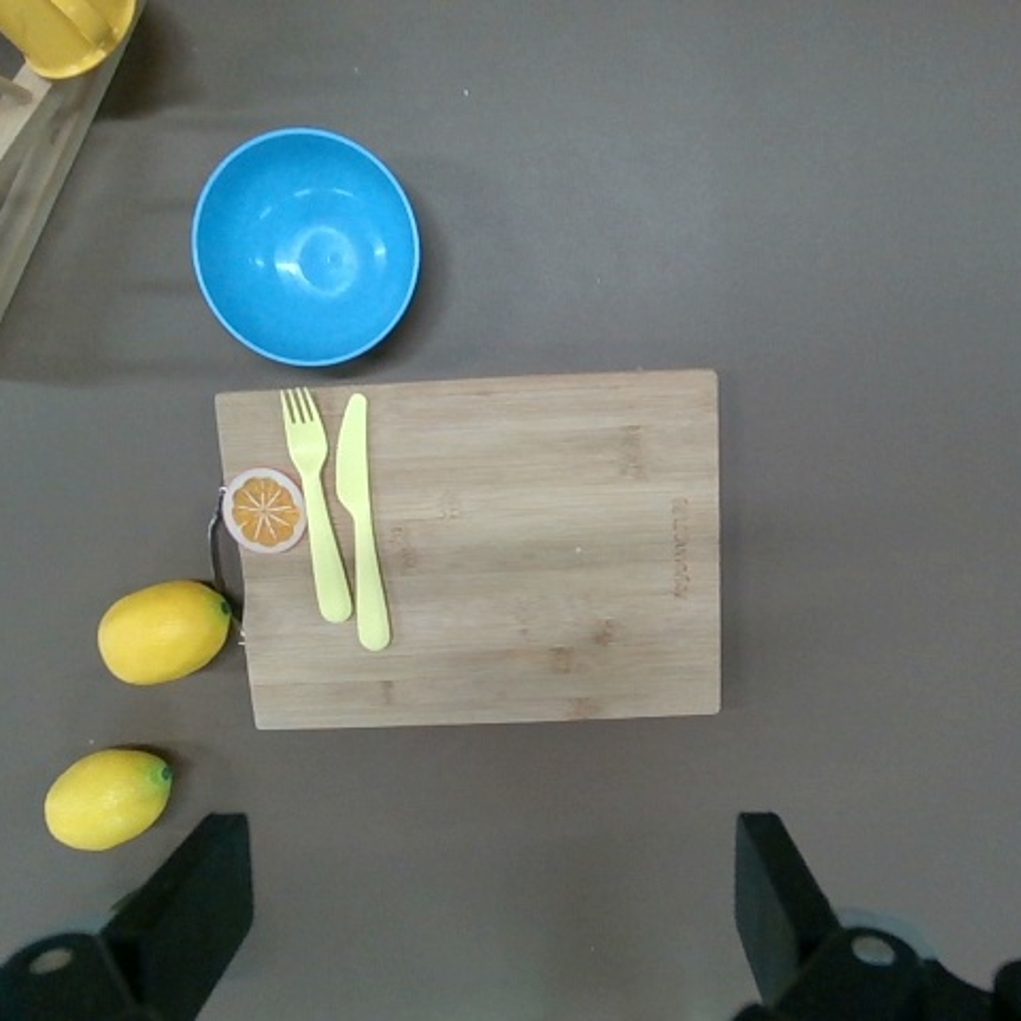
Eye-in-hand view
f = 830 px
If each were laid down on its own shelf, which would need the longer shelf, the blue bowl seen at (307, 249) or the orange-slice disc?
the blue bowl
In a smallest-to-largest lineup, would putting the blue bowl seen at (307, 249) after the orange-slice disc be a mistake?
no
